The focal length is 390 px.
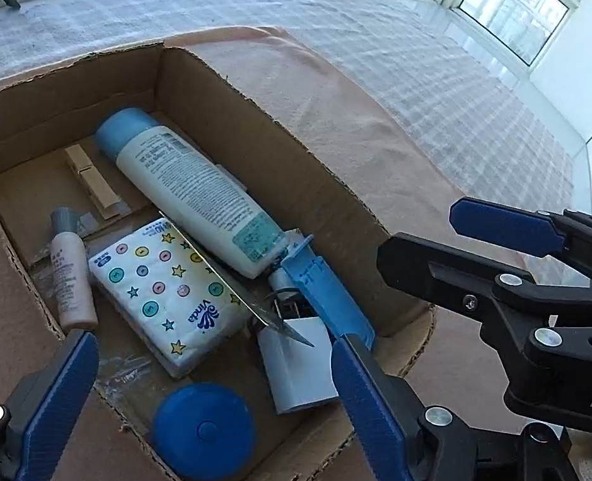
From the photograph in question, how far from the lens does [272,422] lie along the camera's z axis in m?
0.20

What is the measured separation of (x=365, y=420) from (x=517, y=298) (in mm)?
51

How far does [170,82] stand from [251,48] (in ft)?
0.60

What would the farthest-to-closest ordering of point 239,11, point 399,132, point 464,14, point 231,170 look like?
point 464,14
point 239,11
point 399,132
point 231,170

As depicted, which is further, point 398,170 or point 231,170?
point 398,170

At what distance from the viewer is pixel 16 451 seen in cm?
5.4

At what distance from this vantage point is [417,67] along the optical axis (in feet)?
2.00

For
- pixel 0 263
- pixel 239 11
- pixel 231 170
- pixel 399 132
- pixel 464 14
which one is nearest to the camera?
pixel 0 263

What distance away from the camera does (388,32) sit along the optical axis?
0.67m

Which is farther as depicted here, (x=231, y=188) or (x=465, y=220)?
(x=231, y=188)

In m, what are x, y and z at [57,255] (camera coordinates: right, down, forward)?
(-0.125, 0.009, 0.177)

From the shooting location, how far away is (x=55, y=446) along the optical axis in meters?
0.07

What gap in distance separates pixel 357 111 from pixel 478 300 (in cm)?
34.9

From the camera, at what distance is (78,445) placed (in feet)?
0.50

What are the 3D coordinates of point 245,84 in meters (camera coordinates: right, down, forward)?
(-0.046, -0.157, 0.365)

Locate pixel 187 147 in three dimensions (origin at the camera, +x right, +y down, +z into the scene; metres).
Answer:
(-0.067, -0.059, 0.233)

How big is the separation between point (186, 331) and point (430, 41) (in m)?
0.86

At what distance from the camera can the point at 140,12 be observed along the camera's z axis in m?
0.39

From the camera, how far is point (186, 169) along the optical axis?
22.2 cm

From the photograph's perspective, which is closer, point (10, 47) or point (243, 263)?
point (243, 263)

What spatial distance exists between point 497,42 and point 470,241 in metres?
1.27

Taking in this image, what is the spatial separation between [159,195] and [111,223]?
0.120ft

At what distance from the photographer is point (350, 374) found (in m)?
0.10
